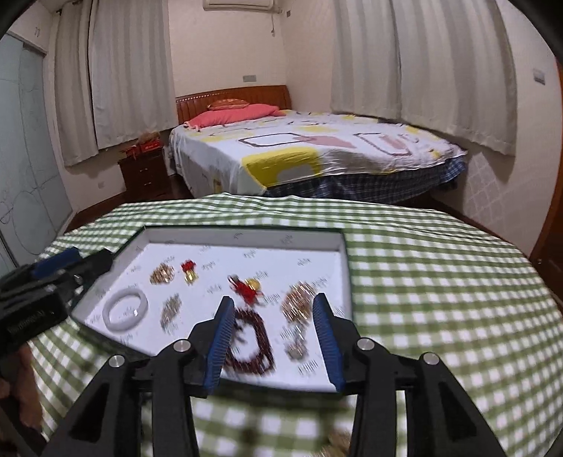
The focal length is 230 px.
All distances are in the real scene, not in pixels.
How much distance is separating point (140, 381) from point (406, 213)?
1.687 feet

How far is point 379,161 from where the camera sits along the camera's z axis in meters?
0.731

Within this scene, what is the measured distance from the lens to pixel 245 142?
0.727 meters

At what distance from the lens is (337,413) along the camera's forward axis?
13.2 cm

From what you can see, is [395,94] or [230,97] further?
[230,97]

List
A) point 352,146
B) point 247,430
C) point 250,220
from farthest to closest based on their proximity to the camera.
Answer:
point 352,146 → point 250,220 → point 247,430

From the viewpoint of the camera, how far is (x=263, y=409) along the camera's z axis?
140 millimetres

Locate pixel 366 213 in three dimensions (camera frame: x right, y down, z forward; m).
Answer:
(0.173, -0.032, 0.445)

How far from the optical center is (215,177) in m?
0.721

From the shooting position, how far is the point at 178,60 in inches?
71.20

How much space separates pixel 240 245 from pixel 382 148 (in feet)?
2.456

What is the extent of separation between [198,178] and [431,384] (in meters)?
1.113

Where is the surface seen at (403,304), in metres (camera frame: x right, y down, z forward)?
(0.140, 0.084, 0.222)

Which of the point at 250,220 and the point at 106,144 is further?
the point at 106,144

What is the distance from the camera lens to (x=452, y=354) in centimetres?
15.5

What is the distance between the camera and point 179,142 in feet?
5.136

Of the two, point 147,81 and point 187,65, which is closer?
point 147,81

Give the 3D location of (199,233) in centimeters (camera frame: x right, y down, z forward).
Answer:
(-12.6, 0.7, 33.6)

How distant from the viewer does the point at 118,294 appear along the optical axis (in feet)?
0.791

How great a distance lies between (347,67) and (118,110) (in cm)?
222.1

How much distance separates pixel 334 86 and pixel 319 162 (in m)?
1.726

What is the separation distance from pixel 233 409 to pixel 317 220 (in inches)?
11.84

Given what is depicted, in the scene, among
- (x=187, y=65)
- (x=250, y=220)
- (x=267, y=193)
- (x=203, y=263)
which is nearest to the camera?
(x=203, y=263)
